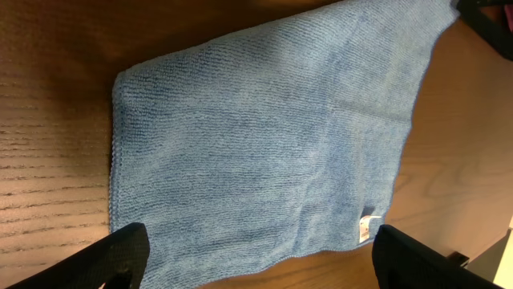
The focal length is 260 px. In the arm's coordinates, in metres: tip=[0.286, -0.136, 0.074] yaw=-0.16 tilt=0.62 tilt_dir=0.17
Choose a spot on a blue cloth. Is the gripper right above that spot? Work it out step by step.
Blue cloth: pixel (262, 116)
Spot straight below the gripper: (181, 168)
Error right in the picture ≈ 0.059 m
Error up in the picture ≈ 0.028 m
Picture right, in the arm's axes = (cos(yaw), sin(yaw)) = (cos(-0.16), sin(-0.16)) = (0.987, -0.159)
Picture up, in the arm's axes = (-sin(yaw), cos(yaw)) = (0.159, 0.987)
Move = error right × picture right + error up × picture up = 0.059 × (0.987, -0.159) + 0.028 × (0.159, 0.987) = (0.063, 0.018) m
Target = tip + move = (0.286, -0.136) + (0.063, 0.018) = (0.349, -0.118) m
Length of the move = √(0.063² + 0.018²) = 0.066 m
Lined up (within 0.02 m)? 0.066 ≥ 0.02, so no
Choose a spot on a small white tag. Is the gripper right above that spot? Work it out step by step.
Small white tag: pixel (365, 219)
Spot straight below the gripper: (181, 168)
Error right in the picture ≈ 0.205 m
Error up in the picture ≈ -0.101 m
Picture right, in the arm's axes = (cos(yaw), sin(yaw)) = (cos(-0.16), sin(-0.16)) = (0.987, -0.159)
Picture up, in the arm's axes = (-sin(yaw), cos(yaw)) = (0.159, 0.987)
Move = error right × picture right + error up × picture up = 0.205 × (0.987, -0.159) + (-0.101) × (0.159, 0.987) = (0.186, -0.132) m
Target = tip + move = (0.286, -0.136) + (0.186, -0.132) = (0.472, -0.268) m
Length of the move = √(0.186² + (-0.132)²) = 0.228 m
Lined up (within 0.02 m)? 0.228 ≥ 0.02, so no
